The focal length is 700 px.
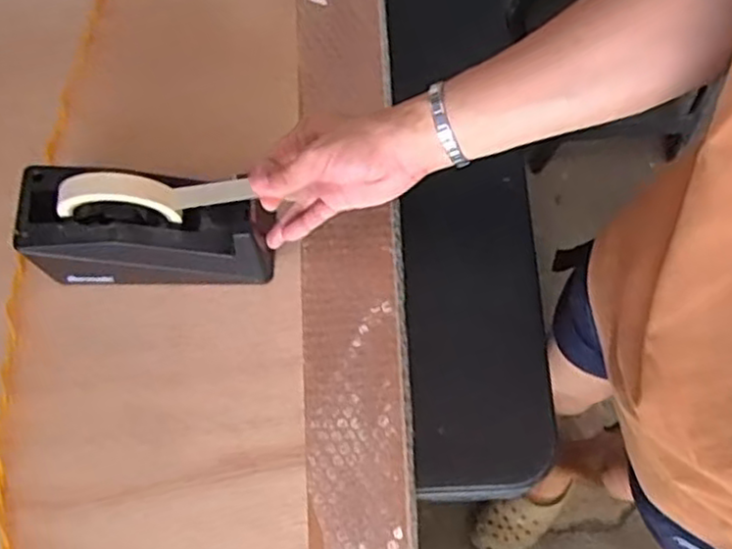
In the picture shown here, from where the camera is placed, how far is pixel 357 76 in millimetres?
750

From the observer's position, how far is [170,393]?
60.2 cm

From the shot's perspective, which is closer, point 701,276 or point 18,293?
point 701,276

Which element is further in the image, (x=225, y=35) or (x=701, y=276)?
(x=225, y=35)

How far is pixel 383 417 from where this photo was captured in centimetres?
58.0

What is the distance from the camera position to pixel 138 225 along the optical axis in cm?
56.6

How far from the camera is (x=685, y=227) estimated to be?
1.366ft

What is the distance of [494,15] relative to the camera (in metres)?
1.456

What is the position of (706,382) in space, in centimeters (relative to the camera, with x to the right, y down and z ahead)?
(21.3, 6.9, 44.5)

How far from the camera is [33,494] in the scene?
566mm

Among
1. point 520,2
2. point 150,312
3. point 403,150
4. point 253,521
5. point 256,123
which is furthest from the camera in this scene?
point 520,2

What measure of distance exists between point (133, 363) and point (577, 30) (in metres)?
0.440

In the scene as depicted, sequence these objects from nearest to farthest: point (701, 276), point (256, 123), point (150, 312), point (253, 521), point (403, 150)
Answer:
point (701, 276)
point (403, 150)
point (253, 521)
point (150, 312)
point (256, 123)

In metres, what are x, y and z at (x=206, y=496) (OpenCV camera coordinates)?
(-0.135, 0.188, 0.572)

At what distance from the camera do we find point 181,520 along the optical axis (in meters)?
0.565

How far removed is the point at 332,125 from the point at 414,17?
1.009m

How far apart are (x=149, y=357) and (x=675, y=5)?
1.563ft

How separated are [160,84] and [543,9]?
0.990m

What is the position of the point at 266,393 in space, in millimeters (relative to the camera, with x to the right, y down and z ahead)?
(-88, 104, 600)

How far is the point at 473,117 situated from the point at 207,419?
33.2 centimetres

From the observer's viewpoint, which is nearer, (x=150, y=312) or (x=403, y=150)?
(x=403, y=150)

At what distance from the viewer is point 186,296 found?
2.064 ft

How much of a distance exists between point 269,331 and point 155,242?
12.8cm
